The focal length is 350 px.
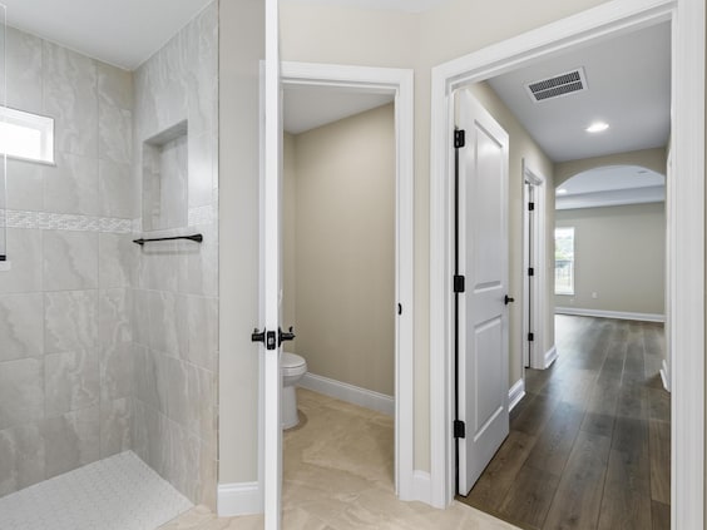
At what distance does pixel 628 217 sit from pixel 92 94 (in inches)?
363

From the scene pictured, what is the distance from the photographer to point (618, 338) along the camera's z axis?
557cm

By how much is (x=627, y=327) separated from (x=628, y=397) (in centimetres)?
431

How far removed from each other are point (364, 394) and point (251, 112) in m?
2.31

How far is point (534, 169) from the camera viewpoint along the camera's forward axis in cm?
358

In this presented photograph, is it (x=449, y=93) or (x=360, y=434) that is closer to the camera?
(x=449, y=93)

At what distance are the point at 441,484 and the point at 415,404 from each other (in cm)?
39

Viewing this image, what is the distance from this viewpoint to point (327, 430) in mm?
2534

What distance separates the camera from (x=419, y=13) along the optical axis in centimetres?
176

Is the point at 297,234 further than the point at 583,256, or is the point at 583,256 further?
the point at 583,256

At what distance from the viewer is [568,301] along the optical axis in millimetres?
8347

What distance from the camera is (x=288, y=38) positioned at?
5.63 ft

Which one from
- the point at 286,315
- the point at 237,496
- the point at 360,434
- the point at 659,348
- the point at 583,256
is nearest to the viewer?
the point at 237,496

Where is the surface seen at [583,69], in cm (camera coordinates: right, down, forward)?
(153, -129, 227)

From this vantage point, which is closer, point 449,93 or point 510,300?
point 449,93

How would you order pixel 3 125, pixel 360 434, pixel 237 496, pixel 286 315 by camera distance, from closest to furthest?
pixel 3 125
pixel 237 496
pixel 360 434
pixel 286 315

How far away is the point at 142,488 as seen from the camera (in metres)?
1.93

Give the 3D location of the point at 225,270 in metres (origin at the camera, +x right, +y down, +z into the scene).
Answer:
(-0.60, 0.02, 1.65)

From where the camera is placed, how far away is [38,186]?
77.5 inches

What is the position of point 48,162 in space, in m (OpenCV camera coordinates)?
(-1.72, -0.58, 2.00)

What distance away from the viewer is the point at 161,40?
77.5 inches

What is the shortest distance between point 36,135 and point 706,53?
3.00 metres

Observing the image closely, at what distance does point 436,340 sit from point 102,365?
2.04 meters
